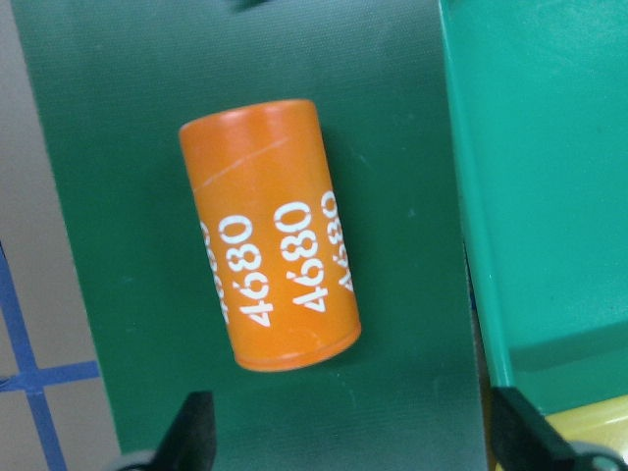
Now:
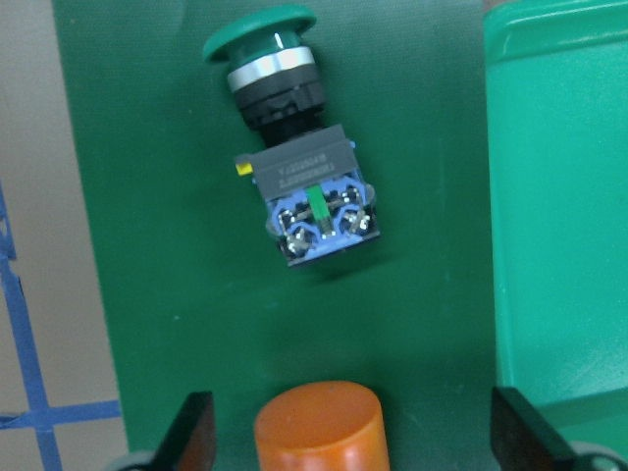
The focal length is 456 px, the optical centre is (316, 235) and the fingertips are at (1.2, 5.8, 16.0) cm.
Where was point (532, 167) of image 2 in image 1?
[506, 104]
